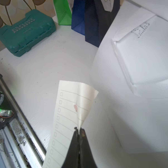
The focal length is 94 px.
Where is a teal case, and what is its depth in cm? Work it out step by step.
Location: (25, 31)
Edge pixels: (4, 45), (48, 16)
Size in the image = √((48 − 4)² + (45 − 16)²) = 53 px
Actual size ≈ 24.5 cm
Distance = focal length × actual size / size in the image = 94 × 24.5 / 53 = 43.5 cm
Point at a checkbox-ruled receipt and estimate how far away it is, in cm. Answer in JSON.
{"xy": [68, 116], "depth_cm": 11.7}
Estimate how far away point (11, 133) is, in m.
0.28
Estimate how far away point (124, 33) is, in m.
0.18
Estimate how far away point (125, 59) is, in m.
0.19
